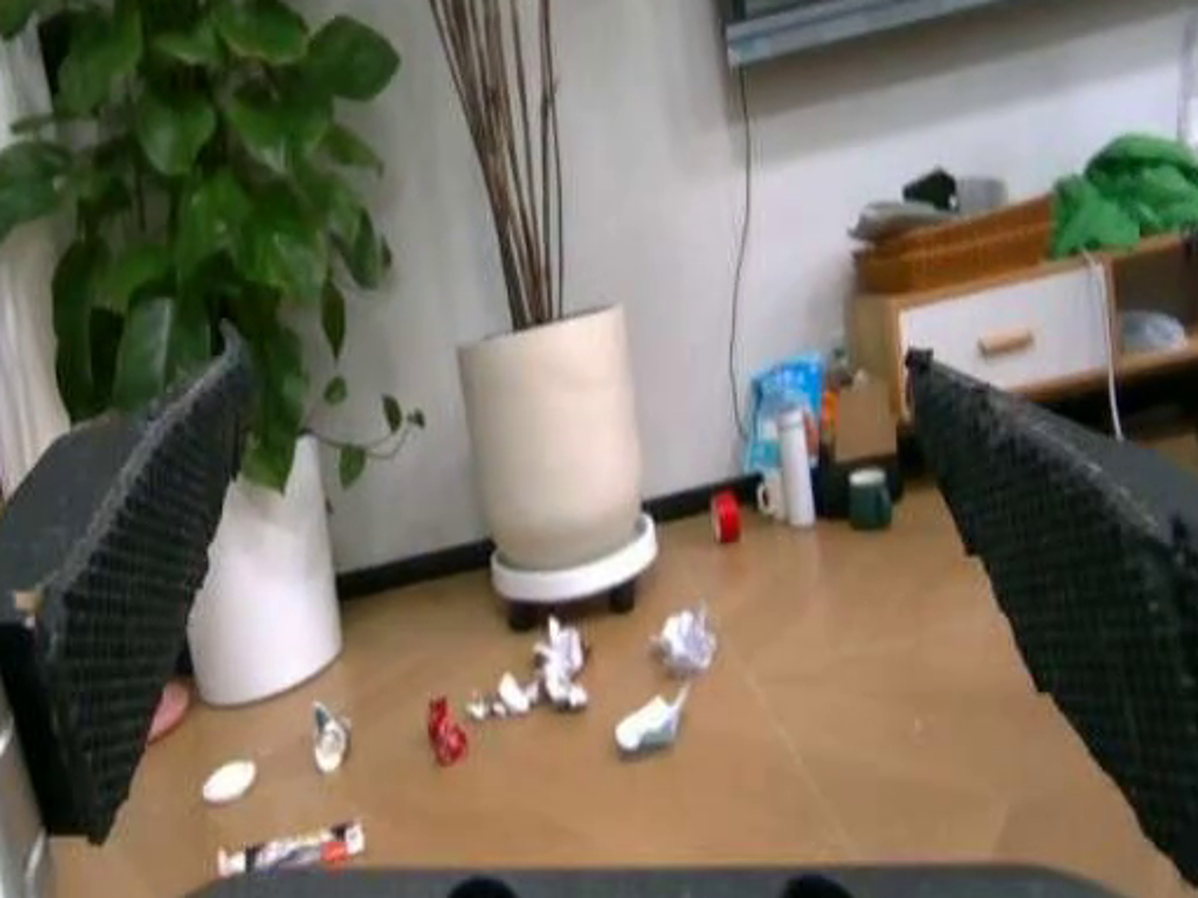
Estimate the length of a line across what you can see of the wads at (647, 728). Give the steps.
True size ≈ 11.4 cm
Edge pixels: (615, 744), (684, 710)
Size in pixels = √((684 − 615)² + (744 − 710)²) = 77 px
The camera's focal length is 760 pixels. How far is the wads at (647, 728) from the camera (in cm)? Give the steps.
Distance = focal length × true size ÷ size in pixels = 760 × 11.4 ÷ 77 = 112.5 cm
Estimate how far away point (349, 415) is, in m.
2.140
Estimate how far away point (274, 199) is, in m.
1.581
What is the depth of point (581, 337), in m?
1.584
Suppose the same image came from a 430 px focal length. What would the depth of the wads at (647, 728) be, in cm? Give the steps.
Distance = focal length × true size ÷ size in pixels = 430 × 11.4 ÷ 77 = 63.7 cm
